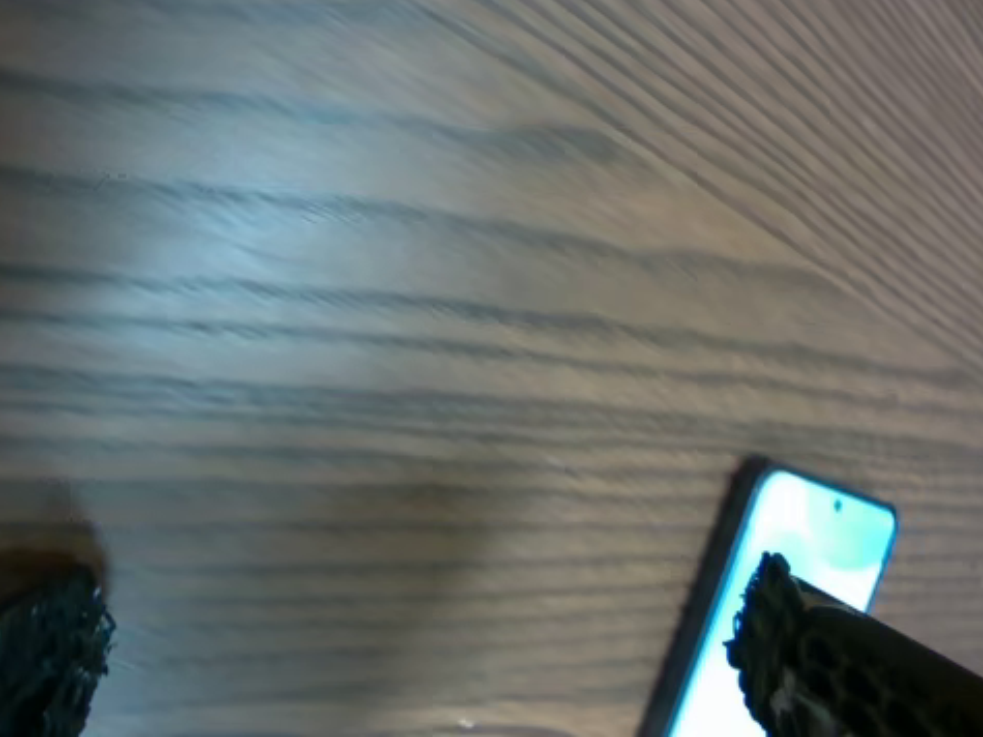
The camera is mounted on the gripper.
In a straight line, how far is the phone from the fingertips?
12.1 cm, roughly.
